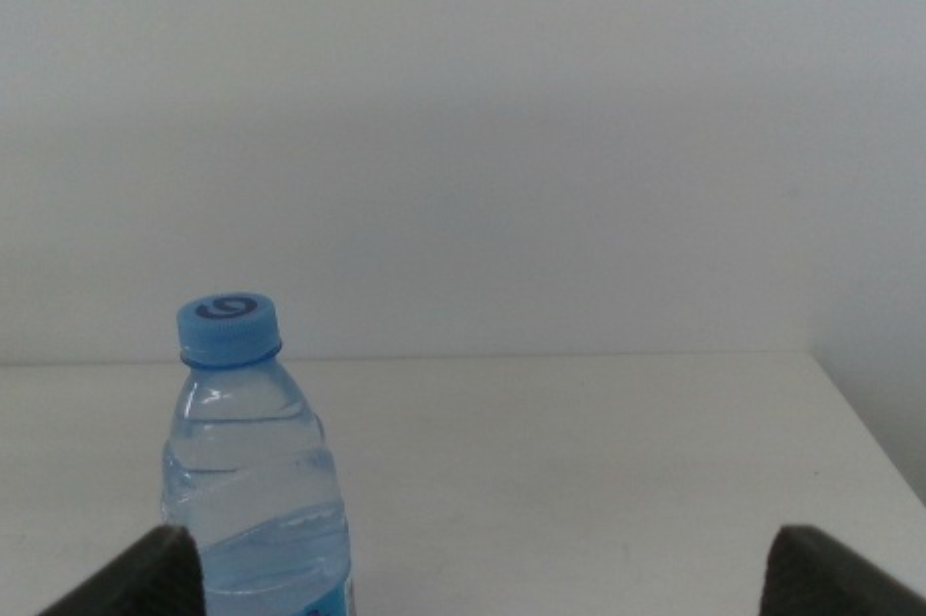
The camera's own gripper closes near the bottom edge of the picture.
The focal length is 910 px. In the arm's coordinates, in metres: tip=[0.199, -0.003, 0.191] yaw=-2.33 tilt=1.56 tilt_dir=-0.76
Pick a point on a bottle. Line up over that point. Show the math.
Bottle: pixel (252, 485)
Spot straight below the gripper: below the picture
Error right in the picture ≈ -0.071 m
Error up in the picture ≈ 0.171 m
Picture right, in the arm's axes = (cos(yaw), sin(yaw)) = (cos(-2.33), sin(-2.33)) = (-0.688, -0.725)
Picture up, in the arm's axes = (-sin(yaw), cos(yaw)) = (0.725, -0.688)
Move = error right × picture right + error up × picture up = -0.071 × (-0.688, -0.725) + 0.171 × (0.725, -0.688) = (0.173, -0.066) m
Target = tip + move = (0.199, -0.003) + (0.173, -0.066) = (0.372, -0.069) m
Distance to move = √(0.173² + (-0.066)²) = 0.185 m
Lined up before the move (within 0.02 m)? 0.185 ≥ 0.02, so no
